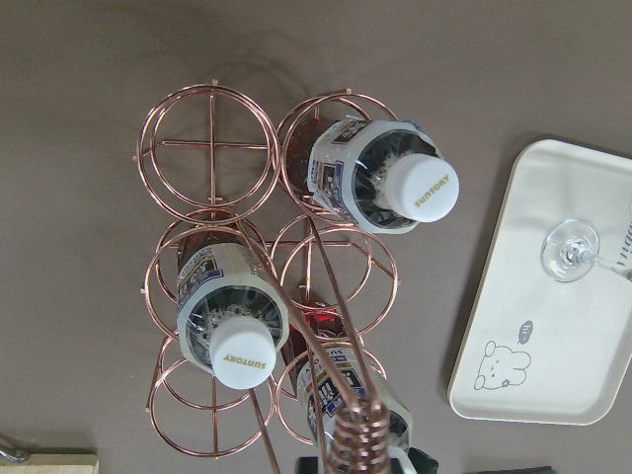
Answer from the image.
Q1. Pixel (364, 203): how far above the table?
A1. Pixel (364, 203) is 15.8 cm above the table.

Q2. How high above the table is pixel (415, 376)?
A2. Relative to the table, the height of pixel (415, 376) is 0.0 cm.

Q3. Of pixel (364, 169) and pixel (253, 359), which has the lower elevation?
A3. Of pixel (364, 169) and pixel (253, 359), pixel (364, 169) is lower.

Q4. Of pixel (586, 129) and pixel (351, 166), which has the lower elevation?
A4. The one that's lower is pixel (586, 129).

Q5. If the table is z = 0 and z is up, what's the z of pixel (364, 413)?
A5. Measured up from the table, pixel (364, 413) is at 20.3 cm.

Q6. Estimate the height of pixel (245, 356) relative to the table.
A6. Measured up from the table, pixel (245, 356) is at 19.6 cm.

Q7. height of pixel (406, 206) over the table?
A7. Relative to the table, the height of pixel (406, 206) is 19.4 cm.

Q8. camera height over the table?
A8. The camera is 41.0 cm above the table.

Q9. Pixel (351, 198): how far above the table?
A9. Relative to the table, the height of pixel (351, 198) is 15.3 cm.

